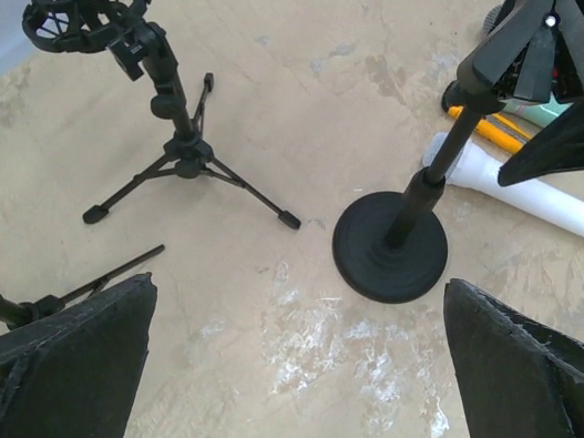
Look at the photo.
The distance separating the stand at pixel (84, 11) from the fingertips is 11.2 in.
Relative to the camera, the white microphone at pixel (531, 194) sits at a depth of 18.2 in.
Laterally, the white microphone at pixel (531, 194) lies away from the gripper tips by 8.2 in to the right.
